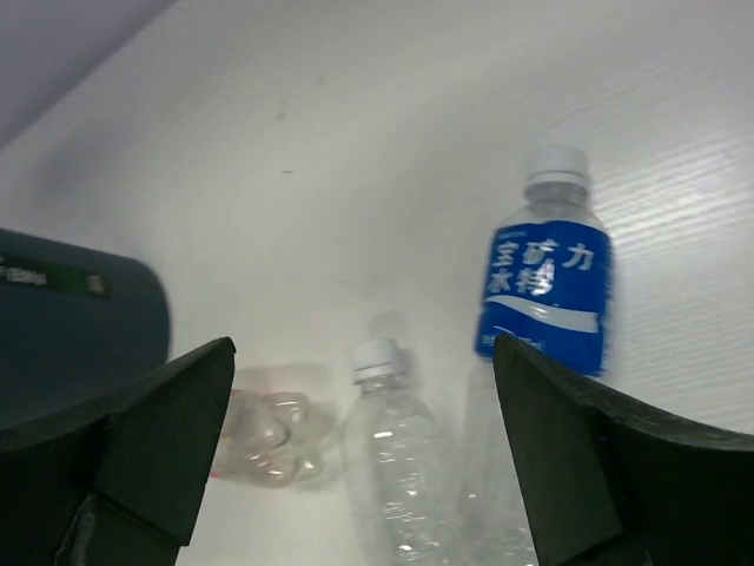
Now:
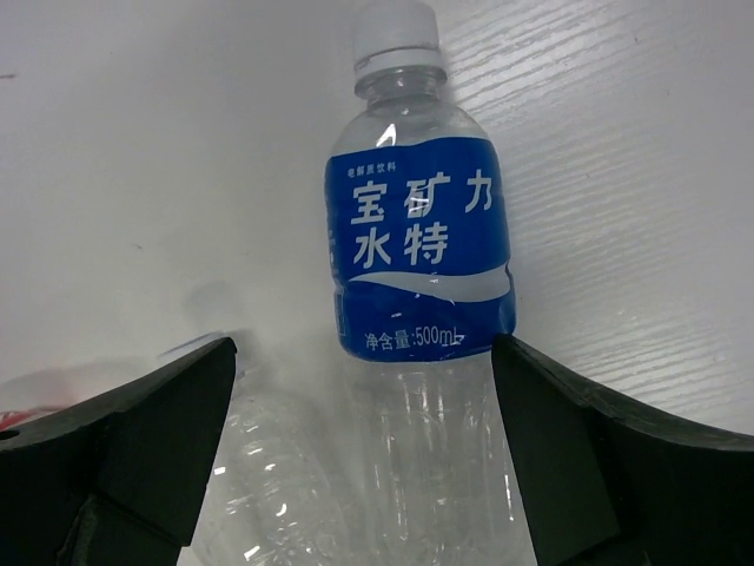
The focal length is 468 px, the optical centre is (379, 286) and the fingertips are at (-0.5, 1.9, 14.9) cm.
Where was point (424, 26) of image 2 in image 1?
[578, 162]
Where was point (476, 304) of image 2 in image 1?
[559, 329]
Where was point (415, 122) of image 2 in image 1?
[556, 214]
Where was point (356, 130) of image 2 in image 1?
[517, 217]
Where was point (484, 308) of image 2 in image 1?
[567, 335]
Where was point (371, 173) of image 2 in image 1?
[510, 237]
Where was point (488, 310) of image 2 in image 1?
[571, 340]
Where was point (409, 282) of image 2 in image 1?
[514, 303]
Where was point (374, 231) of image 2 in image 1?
[502, 270]
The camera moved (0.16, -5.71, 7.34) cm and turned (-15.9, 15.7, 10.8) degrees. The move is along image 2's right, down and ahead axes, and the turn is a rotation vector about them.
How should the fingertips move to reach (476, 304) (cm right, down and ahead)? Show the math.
Same point in image 1: (559, 329)
Lens distortion: small
Without the rotation = (559, 329) rotated by (15.9, -15.7, -10.8) degrees = (417, 178)
Parallax in y = 178 - 304 = -126 px
Pixels from centre = 178 - 286 = -108 px
Depth = (focal length * move down - pixels from centre * move ahead) / parallax = (468 * (-5.71) - (-108) * 7.34) / (-126) = (-2672.28 - (-792.72)) / (-126) = -1879.56 / (-126) = 14.9 cm
Right of the camera = (x - centre x) * depth / focal length = (476 - 379) * 14.9 / 468 = 3.1 cm
Down from the camera = (y - centre y) * depth / focal length = (304 - 286) * 14.9 / 468 = 0.6 cm
From the fingertips = (right, down, depth) - fingertips = (3.1, 0.6, 14.9) - (-0.5, 1.9, 14.9) = (3.6, -1.3, 0.0) cm
Between the fingers? maybe
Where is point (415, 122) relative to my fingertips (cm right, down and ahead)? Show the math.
Same point in image 1: (556, 214)
Lens distortion: small
Without the rotation = (556, 214) rotated by (15.9, -15.7, -10.8) degrees = (400, 58)
Parallax in y = 58 - 122 = -64 px
Pixels from centre = 58 - 286 = -228 px
Depth = (focal length * move down - pixels from centre * move ahead) / parallax = (468 * (-5.71) - (-228) * 7.34) / (-64) = (-2672.28 - (-1673.52)) / (-64) = -998.76 / (-64) = 15.6 cm
Right of the camera = (x - centre x) * depth / focal length = (415 - 379) * 15.6 / 468 = 1.2 cm
Down from the camera = (y - centre y) * depth / focal length = (122 - 286) * 15.6 / 468 = -5.5 cm
From the fingertips = (right, down, depth) - fingertips = (1.2, -5.5, 15.6) - (-0.5, 1.9, 14.9) = (1.7, -7.4, 0.7) cm
Between the fingers? no
